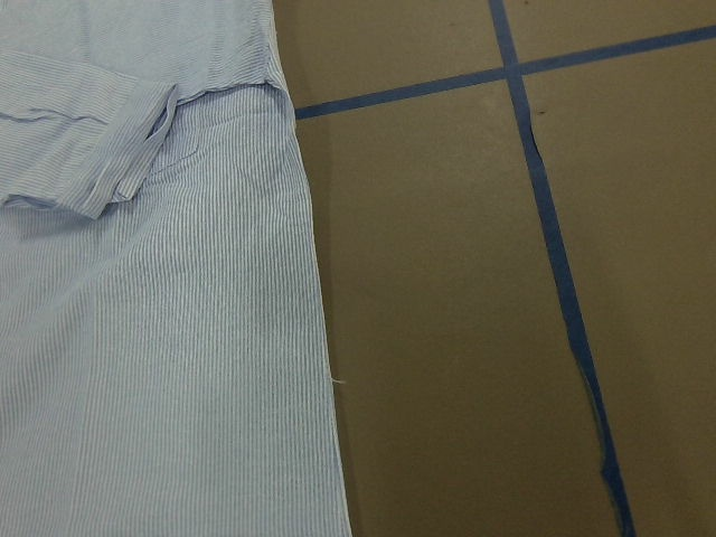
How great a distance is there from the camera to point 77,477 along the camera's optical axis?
305 mm

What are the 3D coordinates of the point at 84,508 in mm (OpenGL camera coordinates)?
(-159, -140, -298)

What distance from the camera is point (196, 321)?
1.076ft

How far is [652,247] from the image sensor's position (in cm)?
29.4

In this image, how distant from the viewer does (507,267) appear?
30.6 cm

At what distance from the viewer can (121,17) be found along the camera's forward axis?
0.438 m

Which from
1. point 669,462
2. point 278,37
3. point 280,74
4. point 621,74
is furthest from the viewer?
point 278,37

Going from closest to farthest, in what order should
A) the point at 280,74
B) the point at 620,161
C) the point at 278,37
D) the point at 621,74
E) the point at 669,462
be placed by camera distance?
the point at 669,462 < the point at 620,161 < the point at 621,74 < the point at 280,74 < the point at 278,37

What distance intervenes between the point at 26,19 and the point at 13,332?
0.298 meters

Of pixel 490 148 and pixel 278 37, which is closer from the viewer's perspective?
pixel 490 148

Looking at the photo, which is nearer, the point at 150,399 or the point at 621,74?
the point at 150,399

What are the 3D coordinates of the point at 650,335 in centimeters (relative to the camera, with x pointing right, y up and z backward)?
(15.7, -3.7, -27.9)

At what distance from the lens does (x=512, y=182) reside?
1.063ft

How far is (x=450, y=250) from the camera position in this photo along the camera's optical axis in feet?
1.038

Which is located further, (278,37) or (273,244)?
(278,37)

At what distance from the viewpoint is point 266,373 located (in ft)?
1.011

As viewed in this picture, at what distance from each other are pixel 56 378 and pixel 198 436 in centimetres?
10.7

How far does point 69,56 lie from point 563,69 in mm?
391

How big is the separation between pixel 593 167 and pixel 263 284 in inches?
8.56

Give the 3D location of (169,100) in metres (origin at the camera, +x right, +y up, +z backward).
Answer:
(-0.139, 0.122, -0.380)

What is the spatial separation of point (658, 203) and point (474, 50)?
0.161m

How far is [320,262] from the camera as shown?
330 mm

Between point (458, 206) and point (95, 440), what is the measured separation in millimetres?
264
